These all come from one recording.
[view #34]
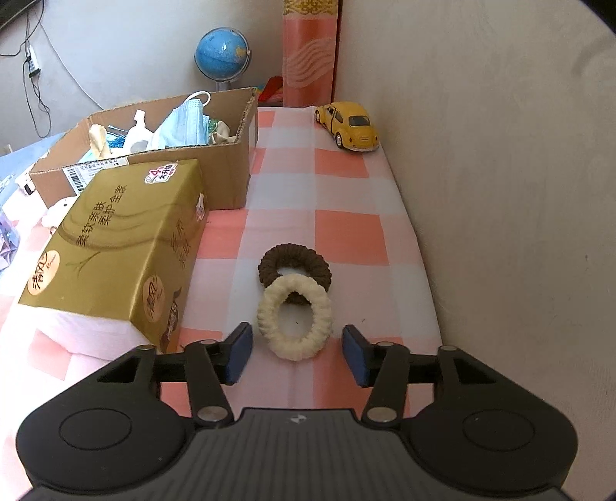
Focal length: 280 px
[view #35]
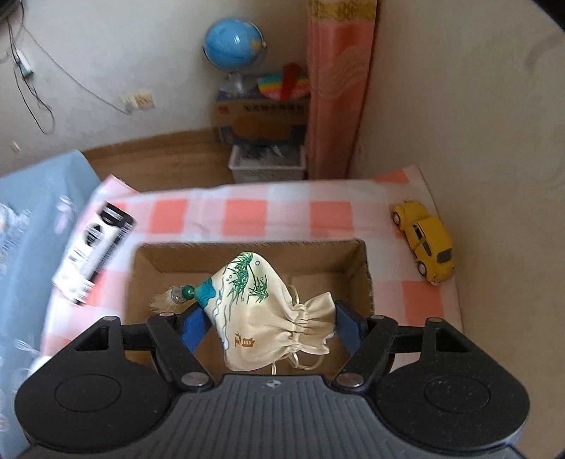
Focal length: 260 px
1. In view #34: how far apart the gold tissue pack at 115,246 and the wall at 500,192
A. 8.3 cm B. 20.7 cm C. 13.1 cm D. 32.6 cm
B. 20.7 cm
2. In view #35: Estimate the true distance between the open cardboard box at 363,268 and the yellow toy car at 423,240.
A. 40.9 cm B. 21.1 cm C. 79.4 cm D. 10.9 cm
D. 10.9 cm
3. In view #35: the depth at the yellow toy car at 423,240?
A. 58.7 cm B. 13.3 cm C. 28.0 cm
C. 28.0 cm
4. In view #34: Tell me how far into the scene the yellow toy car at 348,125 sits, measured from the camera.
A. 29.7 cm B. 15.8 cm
A. 29.7 cm
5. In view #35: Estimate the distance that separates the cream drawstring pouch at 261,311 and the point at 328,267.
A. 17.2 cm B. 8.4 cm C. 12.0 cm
A. 17.2 cm
